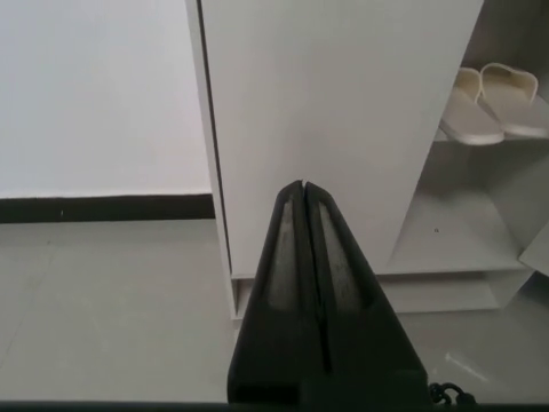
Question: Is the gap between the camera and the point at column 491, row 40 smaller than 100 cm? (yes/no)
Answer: Yes.

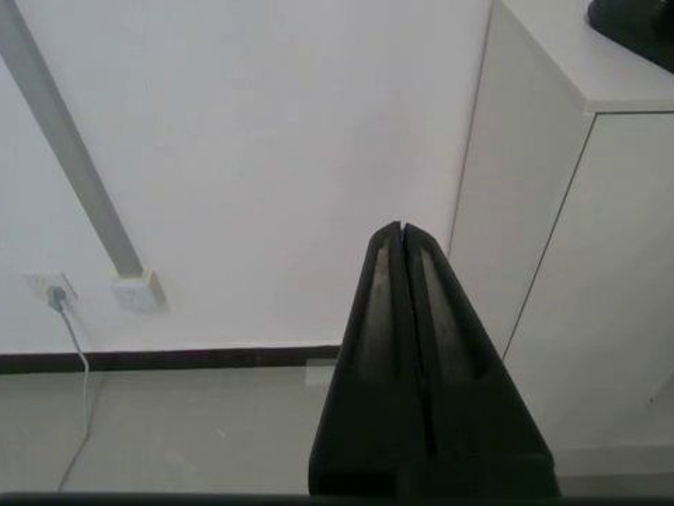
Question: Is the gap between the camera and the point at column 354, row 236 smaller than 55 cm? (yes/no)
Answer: No.

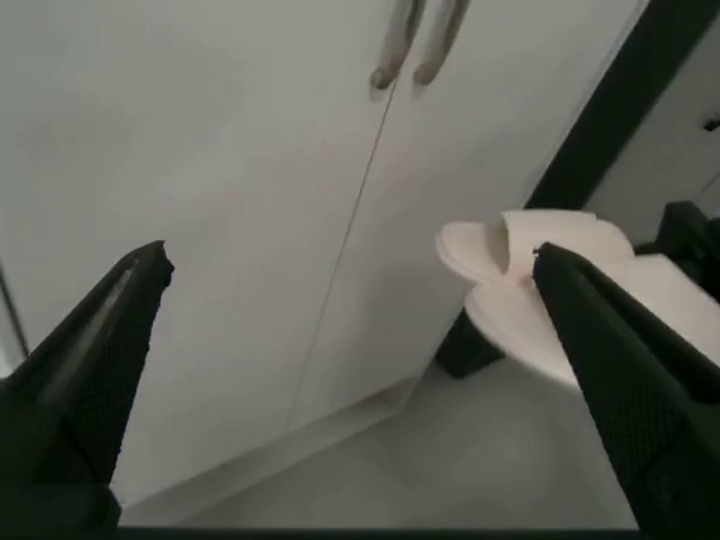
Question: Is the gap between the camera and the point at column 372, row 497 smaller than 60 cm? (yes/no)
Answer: No.

